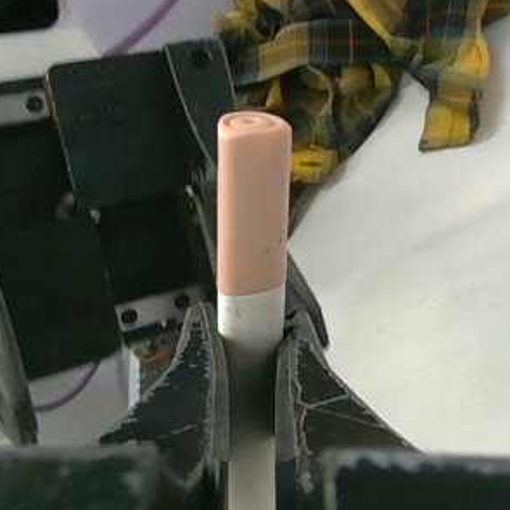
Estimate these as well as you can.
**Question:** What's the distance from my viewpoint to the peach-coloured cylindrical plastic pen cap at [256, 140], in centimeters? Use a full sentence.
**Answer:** Seen from the camera, the peach-coloured cylindrical plastic pen cap at [256, 140] lies at a depth of 10.5 centimeters.

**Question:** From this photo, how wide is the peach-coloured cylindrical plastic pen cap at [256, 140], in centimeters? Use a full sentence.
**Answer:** The width of the peach-coloured cylindrical plastic pen cap at [256, 140] is 1.1 centimeters.

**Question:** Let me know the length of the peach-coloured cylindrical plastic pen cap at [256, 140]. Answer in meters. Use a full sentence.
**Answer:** The physical length of the peach-coloured cylindrical plastic pen cap at [256, 140] comes to roughly 0.031 meters.

